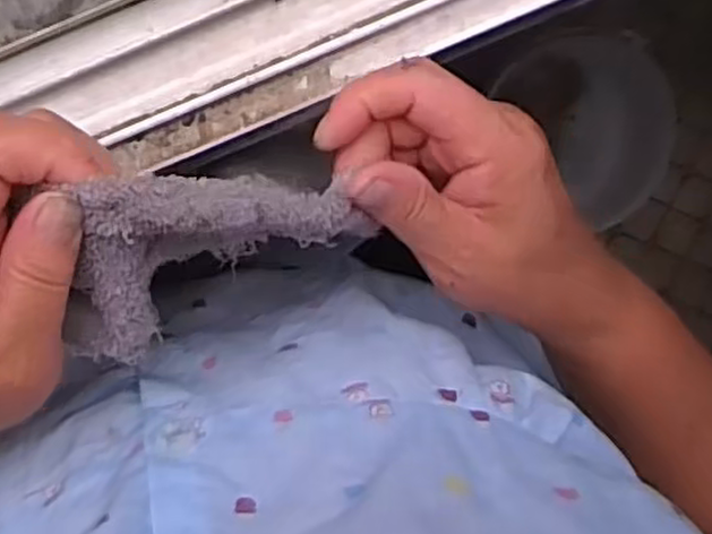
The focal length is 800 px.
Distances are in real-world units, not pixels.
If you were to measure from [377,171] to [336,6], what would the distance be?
0.087 m

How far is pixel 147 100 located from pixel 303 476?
6.28 inches

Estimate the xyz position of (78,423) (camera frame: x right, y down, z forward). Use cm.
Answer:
(-11.0, 6.3, 30.7)

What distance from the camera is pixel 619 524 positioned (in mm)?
266

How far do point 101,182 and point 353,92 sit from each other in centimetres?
11.0

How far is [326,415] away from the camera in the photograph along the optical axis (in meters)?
0.299

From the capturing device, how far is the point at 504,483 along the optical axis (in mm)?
278

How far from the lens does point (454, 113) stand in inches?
11.50

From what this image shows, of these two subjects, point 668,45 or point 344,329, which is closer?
point 344,329

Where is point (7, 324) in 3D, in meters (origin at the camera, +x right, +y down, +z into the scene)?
(-0.102, 0.017, 0.223)

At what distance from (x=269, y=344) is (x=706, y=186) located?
4.251ft

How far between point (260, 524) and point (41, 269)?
0.362ft

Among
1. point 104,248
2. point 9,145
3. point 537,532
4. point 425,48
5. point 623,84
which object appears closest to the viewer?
point 9,145

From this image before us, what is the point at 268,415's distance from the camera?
0.300 metres

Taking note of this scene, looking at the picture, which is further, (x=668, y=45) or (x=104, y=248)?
(x=668, y=45)

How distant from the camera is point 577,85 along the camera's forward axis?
3.859 ft

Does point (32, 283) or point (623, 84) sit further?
point (623, 84)

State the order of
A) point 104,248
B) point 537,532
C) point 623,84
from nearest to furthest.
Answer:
point 104,248
point 537,532
point 623,84

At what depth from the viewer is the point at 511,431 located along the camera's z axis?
304 mm

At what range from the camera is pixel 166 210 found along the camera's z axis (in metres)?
0.231

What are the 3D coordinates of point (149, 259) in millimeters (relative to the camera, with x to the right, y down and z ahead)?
(-66, -2, 249)

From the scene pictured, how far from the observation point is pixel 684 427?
0.367 m

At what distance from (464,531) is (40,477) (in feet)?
0.504
